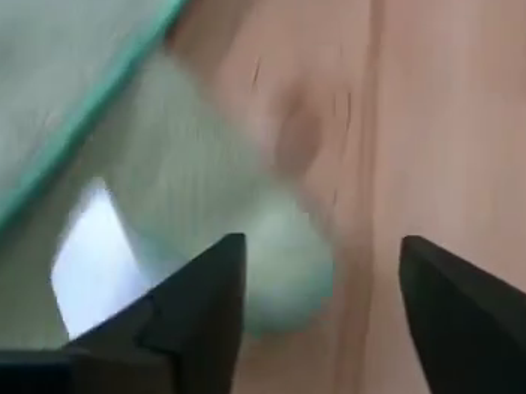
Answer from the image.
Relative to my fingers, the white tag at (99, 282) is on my left.
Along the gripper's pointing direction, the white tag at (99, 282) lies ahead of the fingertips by 3 centimetres.
